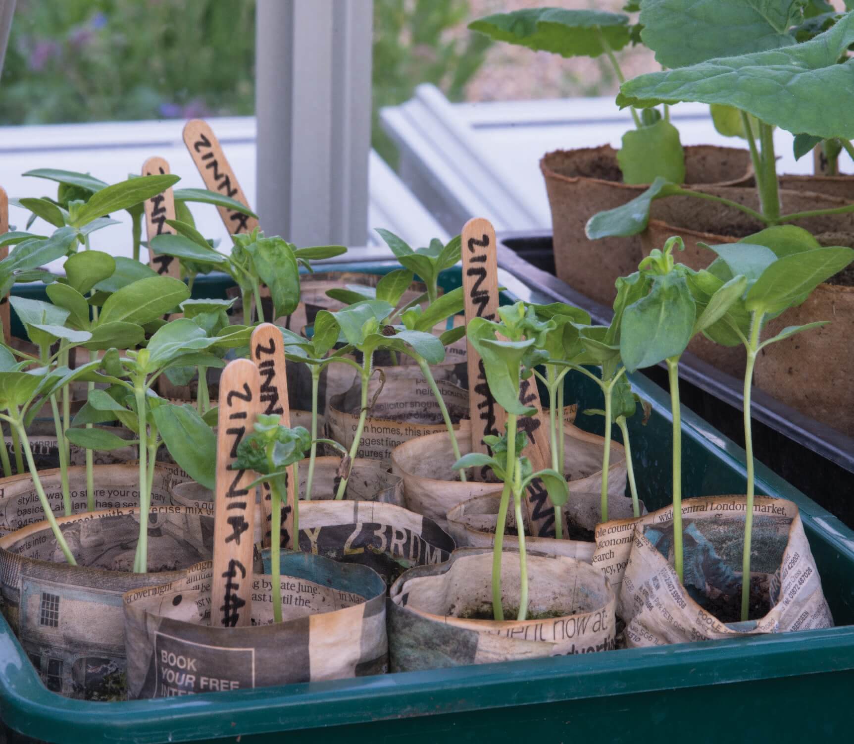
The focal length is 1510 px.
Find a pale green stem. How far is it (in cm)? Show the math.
Location: (749, 468)
Opposite edges: (744, 619), (754, 312)
Size in the image = √((754 - 744)² + (619 - 312)²) = 307 px
Physical size ≈ 9.1 cm
Depth = focal length × physical size / size in the image = 1510 × 9.1 / 307 = 44.8 cm
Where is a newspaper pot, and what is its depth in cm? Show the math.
Location: (261, 646)
Opposite edges: (128, 648), (384, 612)
Size in the image = √((384 - 128)² + (648 - 612)²) = 259 px
Physical size ≈ 7.0 cm
Depth = focal length × physical size / size in the image = 1510 × 7.0 / 259 = 40.8 cm
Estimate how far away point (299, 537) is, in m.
0.485
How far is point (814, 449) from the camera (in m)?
0.533
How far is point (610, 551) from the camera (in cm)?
46.8
